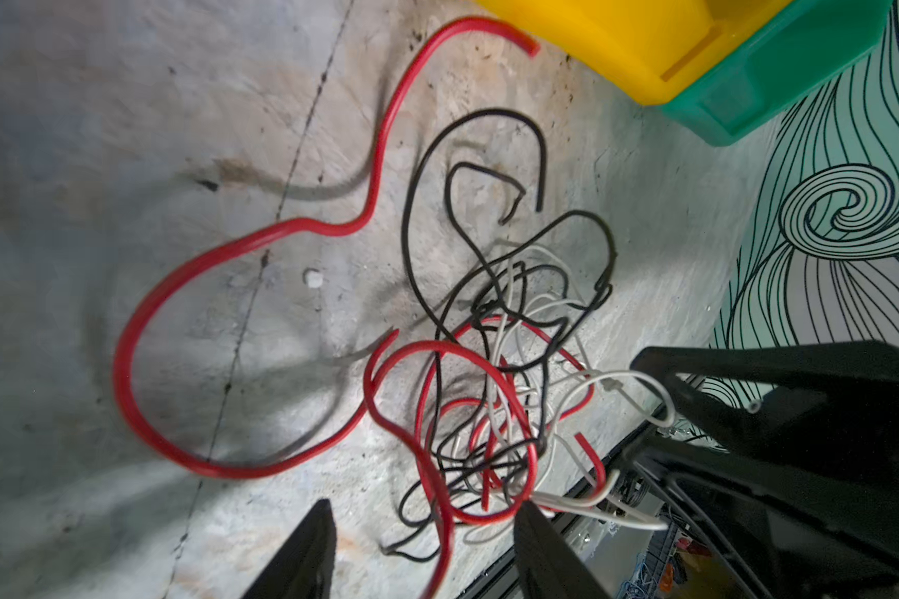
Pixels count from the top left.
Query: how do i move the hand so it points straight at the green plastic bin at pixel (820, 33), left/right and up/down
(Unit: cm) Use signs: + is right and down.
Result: (20.8, -13.1)
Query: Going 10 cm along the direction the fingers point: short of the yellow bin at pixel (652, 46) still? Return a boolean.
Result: False
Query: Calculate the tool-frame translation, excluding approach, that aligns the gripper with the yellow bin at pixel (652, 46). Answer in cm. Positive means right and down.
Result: (7.7, -11.1)
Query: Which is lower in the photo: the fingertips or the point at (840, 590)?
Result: The point at (840, 590)
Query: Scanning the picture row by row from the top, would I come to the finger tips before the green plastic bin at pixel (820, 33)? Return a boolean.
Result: False
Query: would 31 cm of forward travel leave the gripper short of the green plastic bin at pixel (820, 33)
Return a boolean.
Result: False
